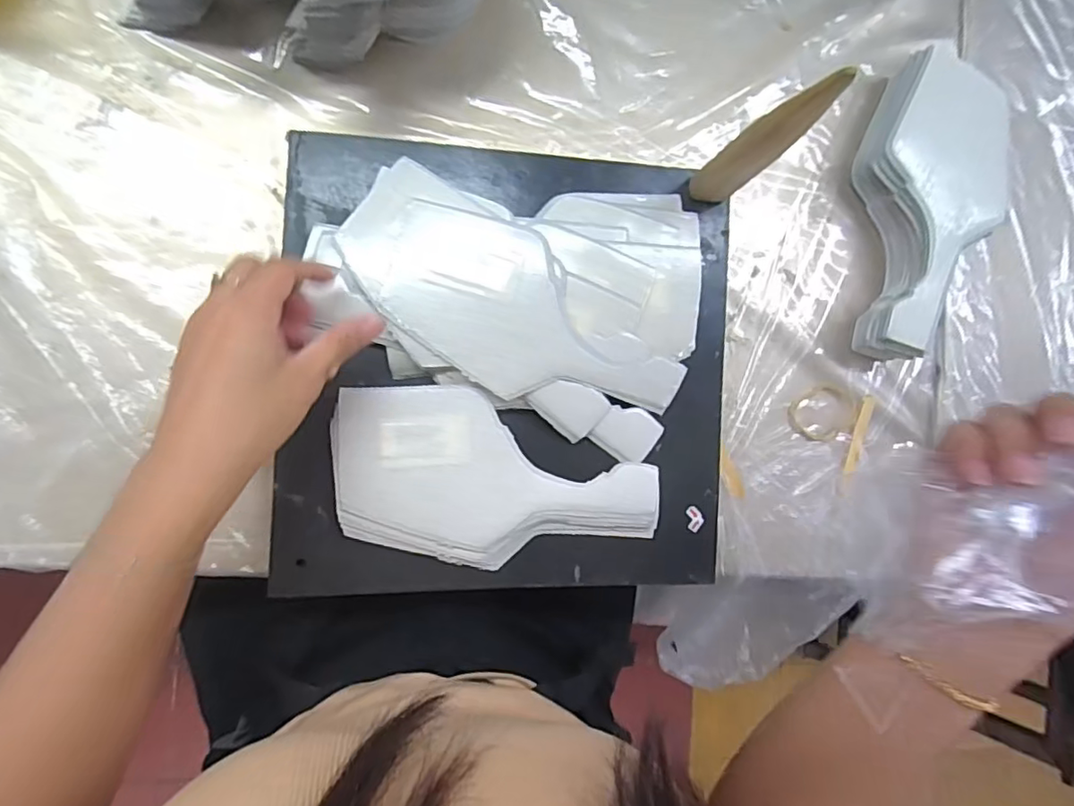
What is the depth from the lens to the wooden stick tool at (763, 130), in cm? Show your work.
Edge pixels: (697, 201), (847, 66)
Physical span across the view ≈ 12.3 cm
Span in pixels = √((847 - 697)² + (201 - 66)²) = 202 px
Focal length ≈ 570 px
Distance = focal length · physical span / span in pixels = 570 · 12.3 / 202 = 34.7 cm
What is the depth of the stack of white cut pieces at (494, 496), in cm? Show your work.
Edge pixels: (329, 441), (656, 525)
Physical span across the view ≈ 22.4 cm
Span in pixels = √((656 - 329)² + (525 - 441)²) = 338 px
Distance = focal length · physical span / span in pixels = 570 · 22.4 / 338 = 37.8 cm
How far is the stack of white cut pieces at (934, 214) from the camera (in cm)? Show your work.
Edge pixels: (922, 49), (922, 355)
Physical span across the view ≈ 23.6 cm
Span in pixels = 355 - 49 = 306 px
Distance = focal length · physical span / span in pixels = 570 · 23.6 / 306 = 44.0 cm
